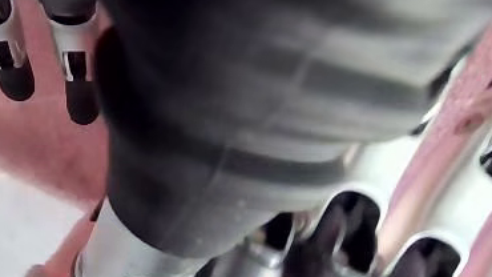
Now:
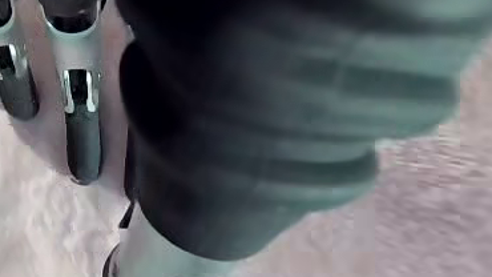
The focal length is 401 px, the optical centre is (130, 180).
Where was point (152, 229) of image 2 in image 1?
on the gripper
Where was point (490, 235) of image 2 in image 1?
out of view
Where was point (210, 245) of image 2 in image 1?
on the gripper
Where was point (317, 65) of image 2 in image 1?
on the gripper
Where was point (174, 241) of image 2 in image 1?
on the gripper
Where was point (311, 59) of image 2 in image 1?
on the gripper
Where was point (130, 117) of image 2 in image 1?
on the gripper
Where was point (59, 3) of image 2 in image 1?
on the gripper
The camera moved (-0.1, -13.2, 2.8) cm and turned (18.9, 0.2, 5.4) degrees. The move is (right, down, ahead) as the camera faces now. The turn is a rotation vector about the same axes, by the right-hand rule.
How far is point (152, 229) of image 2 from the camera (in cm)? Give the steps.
Same point in image 1: it moves with the camera, so can't triangulate
Depth by eye: about 8.3 cm
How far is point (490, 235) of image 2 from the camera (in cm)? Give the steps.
Same point in image 1: out of view, so can't triangulate
Depth by eye: about 13.6 cm
